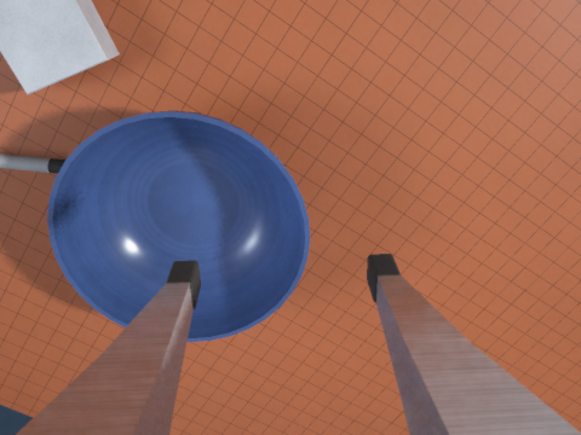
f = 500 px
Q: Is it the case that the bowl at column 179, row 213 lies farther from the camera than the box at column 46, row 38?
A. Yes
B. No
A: A
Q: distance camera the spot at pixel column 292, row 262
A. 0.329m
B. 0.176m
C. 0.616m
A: A
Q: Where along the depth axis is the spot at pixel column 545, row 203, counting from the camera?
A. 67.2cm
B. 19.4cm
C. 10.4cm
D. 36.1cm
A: D
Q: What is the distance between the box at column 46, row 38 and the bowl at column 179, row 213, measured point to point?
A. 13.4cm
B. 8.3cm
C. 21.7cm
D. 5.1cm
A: A
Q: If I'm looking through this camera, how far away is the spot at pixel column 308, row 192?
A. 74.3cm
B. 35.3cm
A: B
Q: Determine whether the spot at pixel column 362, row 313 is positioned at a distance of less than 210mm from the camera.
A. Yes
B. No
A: B
